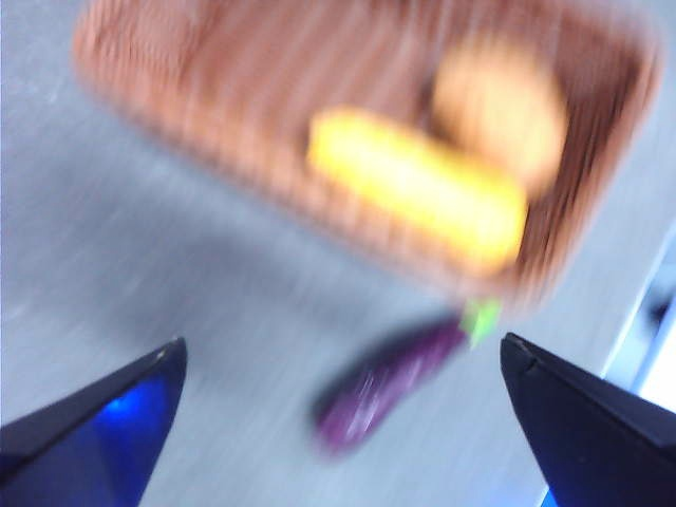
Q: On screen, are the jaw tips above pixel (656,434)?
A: yes
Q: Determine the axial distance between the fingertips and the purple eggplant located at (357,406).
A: 161mm
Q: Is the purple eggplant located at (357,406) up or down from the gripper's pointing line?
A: down
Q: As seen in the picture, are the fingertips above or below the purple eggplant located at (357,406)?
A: above
